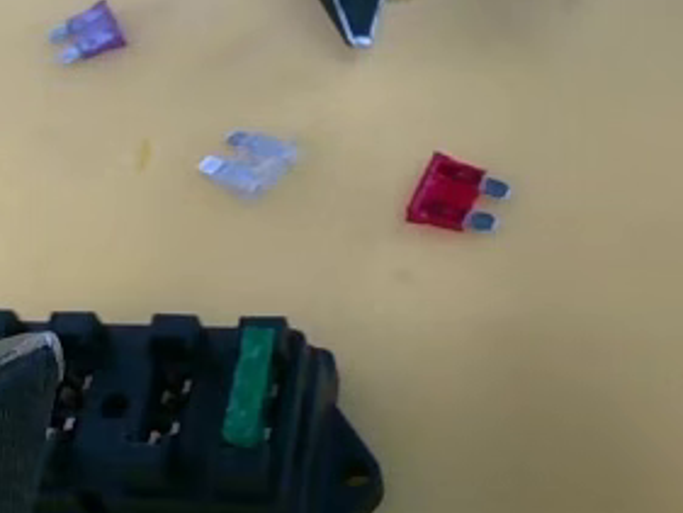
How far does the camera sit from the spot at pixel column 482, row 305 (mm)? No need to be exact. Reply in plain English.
Along the camera's viewing axis, the spot at pixel column 482, row 305 is 198 mm out.
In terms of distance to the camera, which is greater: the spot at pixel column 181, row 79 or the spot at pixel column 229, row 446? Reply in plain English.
Comparing the spot at pixel column 181, row 79 with the spot at pixel column 229, row 446, the object at greater depth is the spot at pixel column 181, row 79.
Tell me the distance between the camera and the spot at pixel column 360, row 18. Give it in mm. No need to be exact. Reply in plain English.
Seen from the camera, the spot at pixel column 360, row 18 lies at a depth of 239 mm.
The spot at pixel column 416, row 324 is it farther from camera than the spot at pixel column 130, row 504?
Yep
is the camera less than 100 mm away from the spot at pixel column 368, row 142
Nope
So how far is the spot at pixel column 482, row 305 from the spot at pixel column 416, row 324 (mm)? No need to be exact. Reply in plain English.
Going straight from the spot at pixel column 482, row 305 to the spot at pixel column 416, row 324 covers 14 mm.
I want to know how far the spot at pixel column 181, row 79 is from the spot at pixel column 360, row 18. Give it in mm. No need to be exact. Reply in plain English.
The segment joining the spot at pixel column 181, row 79 and the spot at pixel column 360, row 18 has a length of 50 mm.
